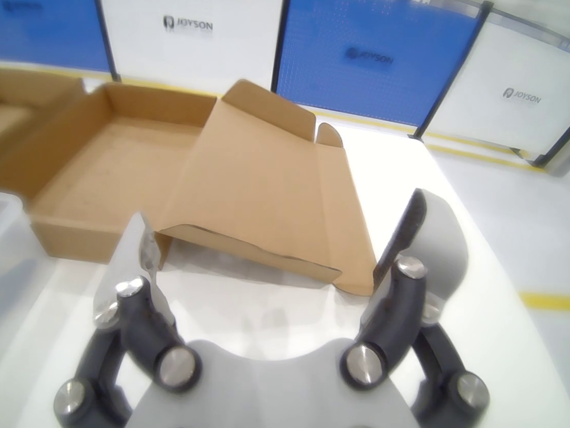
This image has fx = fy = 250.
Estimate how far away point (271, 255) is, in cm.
23.1
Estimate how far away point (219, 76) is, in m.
2.215
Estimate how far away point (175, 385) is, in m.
0.053
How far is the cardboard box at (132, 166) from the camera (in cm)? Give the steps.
Actual span ≈ 48.3 cm
Edges: (12, 151), (355, 194)
Span in the image = sqrt((355 - 12)^2 + (194 - 151)^2) = 346 px
Depth = focal length * actual span / span in the image = 250 * 48.3 / 346 = 34.9 cm
